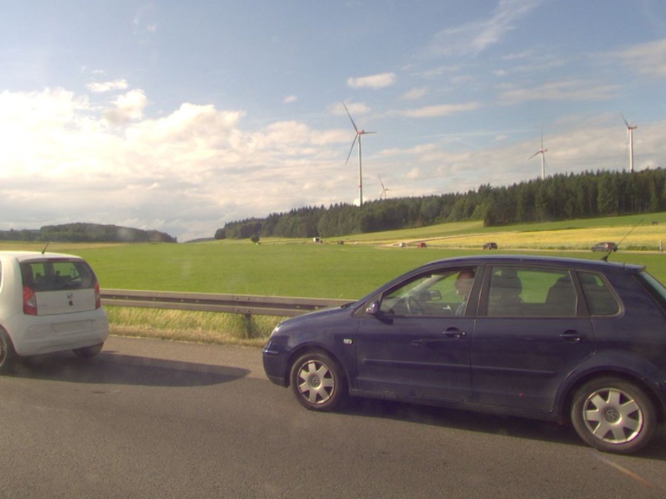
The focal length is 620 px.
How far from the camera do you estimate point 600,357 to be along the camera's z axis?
16.1ft

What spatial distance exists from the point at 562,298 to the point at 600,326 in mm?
976

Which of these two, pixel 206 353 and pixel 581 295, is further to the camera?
pixel 206 353

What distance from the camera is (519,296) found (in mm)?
5838

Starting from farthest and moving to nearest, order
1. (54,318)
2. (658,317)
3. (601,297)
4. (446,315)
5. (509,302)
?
(54,318) → (446,315) → (509,302) → (601,297) → (658,317)

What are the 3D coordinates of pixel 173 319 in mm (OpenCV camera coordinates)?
(-3832, 1600, 14614)

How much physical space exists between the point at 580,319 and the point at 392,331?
1.60 metres

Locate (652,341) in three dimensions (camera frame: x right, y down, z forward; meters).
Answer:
(2.27, 0.63, 4.75)

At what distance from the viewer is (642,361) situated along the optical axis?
15.7 ft

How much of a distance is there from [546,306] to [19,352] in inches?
228

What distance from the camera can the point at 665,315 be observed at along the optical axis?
15.7 ft

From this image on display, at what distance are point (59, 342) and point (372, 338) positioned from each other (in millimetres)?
4173

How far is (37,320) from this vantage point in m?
7.21

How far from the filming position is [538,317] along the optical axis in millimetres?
5879

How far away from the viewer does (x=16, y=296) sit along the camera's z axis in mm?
7184

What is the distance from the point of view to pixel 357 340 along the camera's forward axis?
18.6 feet

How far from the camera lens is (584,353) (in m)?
4.90

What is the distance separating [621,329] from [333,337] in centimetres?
229

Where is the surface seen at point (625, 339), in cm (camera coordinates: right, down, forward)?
(213, 63, 483)

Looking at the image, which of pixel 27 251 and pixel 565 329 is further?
pixel 27 251

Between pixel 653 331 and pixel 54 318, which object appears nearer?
pixel 653 331

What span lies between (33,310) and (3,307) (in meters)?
0.35

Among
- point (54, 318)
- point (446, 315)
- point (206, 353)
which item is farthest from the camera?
point (206, 353)
